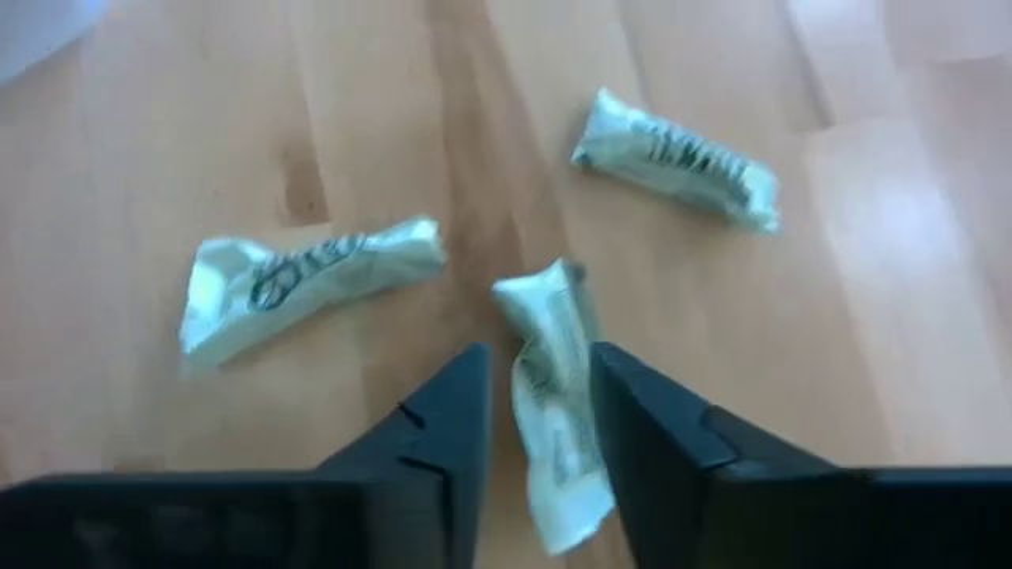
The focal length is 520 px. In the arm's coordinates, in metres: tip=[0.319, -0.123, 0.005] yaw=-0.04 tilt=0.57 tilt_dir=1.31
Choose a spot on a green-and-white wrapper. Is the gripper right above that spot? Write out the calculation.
Green-and-white wrapper: at (543, 299)
Spot straight below the gripper: (546, 371)
Gap right in the image ≈ -0.001 m
Gap up in the image ≈ 0.016 m
Image right, in the arm's axes = (cos(yaw), sin(yaw)) = (cos(-0.04), sin(-0.04)) = (0.999, -0.040)
Image up, in the arm's axes = (-sin(yaw), cos(yaw)) = (0.040, 0.999)
Move = gap right * image right + gap up * image up = -0.001 * (0.999, -0.040) + 0.016 * (0.040, 0.999) = (0.000, 0.016) m
Goal = tip + move = (0.319, -0.123) + (0.000, 0.016) = (0.319, -0.107) m
Length of the move = sqrt(0.000^2 + 0.016^2) = 0.016 m
Lined up (within 0.02 m)? 0.016 < 0.02, so yes
